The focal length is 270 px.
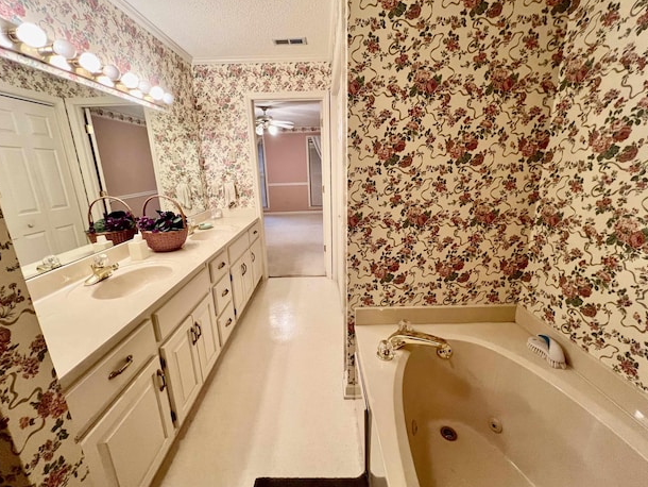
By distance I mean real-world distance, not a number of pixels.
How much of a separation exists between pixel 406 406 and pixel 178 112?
2.80m

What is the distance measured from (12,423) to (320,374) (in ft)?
4.93

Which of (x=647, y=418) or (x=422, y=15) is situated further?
(x=422, y=15)

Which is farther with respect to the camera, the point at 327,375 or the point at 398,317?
the point at 327,375

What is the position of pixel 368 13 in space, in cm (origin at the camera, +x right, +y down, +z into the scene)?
(17, -90, 103)

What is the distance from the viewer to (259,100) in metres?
2.69

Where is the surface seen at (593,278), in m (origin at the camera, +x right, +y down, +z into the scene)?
(0.95, 0.12, 0.95)

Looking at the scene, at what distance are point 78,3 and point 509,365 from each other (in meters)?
2.82

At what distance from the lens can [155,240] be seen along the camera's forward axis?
163 centimetres

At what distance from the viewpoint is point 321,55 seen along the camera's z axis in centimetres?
256

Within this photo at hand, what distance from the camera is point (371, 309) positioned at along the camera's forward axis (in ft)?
4.49

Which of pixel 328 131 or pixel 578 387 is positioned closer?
pixel 578 387

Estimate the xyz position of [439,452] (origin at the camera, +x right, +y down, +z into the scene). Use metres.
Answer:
(0.48, 0.88, 1.13)

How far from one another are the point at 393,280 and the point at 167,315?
41.5 inches

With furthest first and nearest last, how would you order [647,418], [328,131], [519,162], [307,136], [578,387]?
[307,136] > [328,131] > [519,162] > [578,387] > [647,418]

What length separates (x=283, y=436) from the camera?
4.49ft

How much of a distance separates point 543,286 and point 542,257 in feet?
0.42

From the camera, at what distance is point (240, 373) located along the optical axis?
179cm

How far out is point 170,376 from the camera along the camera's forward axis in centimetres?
120

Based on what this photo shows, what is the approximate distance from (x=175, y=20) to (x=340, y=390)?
2800mm

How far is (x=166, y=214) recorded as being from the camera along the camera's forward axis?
1732mm

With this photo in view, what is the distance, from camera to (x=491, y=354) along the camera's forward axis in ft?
3.83

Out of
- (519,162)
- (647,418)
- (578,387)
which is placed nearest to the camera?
(647,418)
